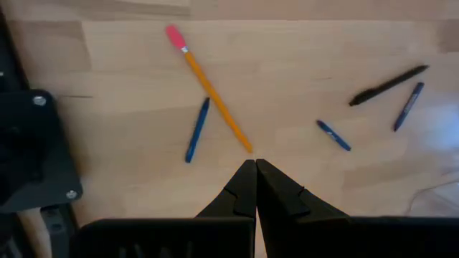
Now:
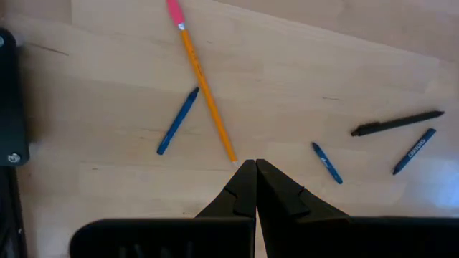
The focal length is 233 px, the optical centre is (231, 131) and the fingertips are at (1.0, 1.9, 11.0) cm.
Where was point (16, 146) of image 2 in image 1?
[70, 184]
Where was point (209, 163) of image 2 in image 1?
[231, 160]
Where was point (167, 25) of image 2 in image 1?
[171, 51]
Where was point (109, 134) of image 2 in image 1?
[142, 156]
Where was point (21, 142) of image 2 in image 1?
[74, 180]
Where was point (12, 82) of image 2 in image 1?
[57, 132]
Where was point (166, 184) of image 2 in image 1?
[198, 187]
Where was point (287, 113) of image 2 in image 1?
[289, 100]
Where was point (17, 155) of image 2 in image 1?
[74, 191]
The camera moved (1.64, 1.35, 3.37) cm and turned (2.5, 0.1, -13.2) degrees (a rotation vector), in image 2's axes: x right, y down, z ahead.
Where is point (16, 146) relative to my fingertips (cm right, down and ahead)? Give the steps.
Match in image 1: (70, 184)
Lens distortion: small
Without the rotation = (70, 184) rotated by (-2.5, -0.1, 13.2) degrees = (59, 156)
Disparity in x = 59 - 16 = 43 px
Pixels from centre = 59 - 231 = -172 px
Depth = (focal length * move right - pixels from centre * move ahead) / disparity = (233 * 1.64 - (-172) * 3.37) / 43 = (382.12 - (-579.64)) / 43 = 961.76 / 43 = 22.4 cm
Right of the camera: about -21.0 cm
Down from the camera: about 1.5 cm
From the fingertips = (right, down, depth) - fingertips = (-21.0, 1.5, 22.4) - (1.0, 1.9, 11.0) = (-22.0, -0.4, 11.4) cm
Would closing now pinch that exact spot? no
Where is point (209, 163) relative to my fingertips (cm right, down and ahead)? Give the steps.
Match in image 1: (231, 160)
Lens distortion: small
Without the rotation = (231, 160) rotated by (-2.5, -0.1, 13.2) degrees = (223, 169)
Disparity in x = 223 - 209 = 14 px
Pixels from centre = 223 - 231 = -8 px
Depth = (focal length * move right - pixels from centre * move ahead) / disparity = (233 * 1.64 - (-8) * 3.37) / 14 = (382.12 - (-26.96)) / 14 = 409.08 / 14 = 29.2 cm
Right of the camera = (x - centre x) * depth / focal length = (209 - 231) * 29.2 / 233 = -2.8 cm
Down from the camera = (y - centre y) * depth / focal length = (163 - 131) * 29.2 / 233 = 4.0 cm
From the fingertips = (right, down, depth) - fingertips = (-2.8, 4.0, 29.2) - (1.0, 1.9, 11.0) = (-3.8, 2.1, 18.2) cm
Would closing now pinch that exact spot? no
